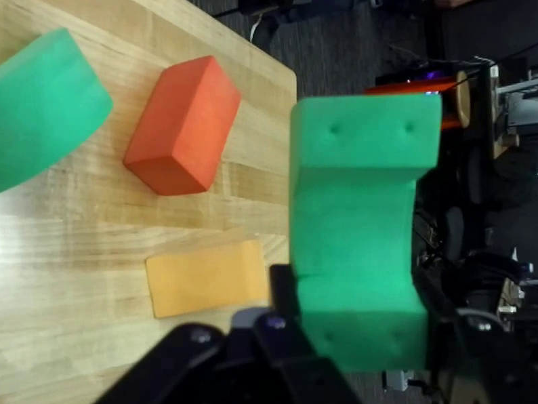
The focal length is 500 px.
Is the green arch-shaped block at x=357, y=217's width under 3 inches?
Yes.
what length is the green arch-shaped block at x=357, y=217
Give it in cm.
7.9 centimeters.
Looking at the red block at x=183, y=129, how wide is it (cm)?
5.0 centimeters.
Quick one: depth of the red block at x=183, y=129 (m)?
0.265 meters.
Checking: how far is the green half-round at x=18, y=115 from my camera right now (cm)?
19.1 centimeters.
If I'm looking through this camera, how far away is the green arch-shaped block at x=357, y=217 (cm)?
15.2 centimeters.
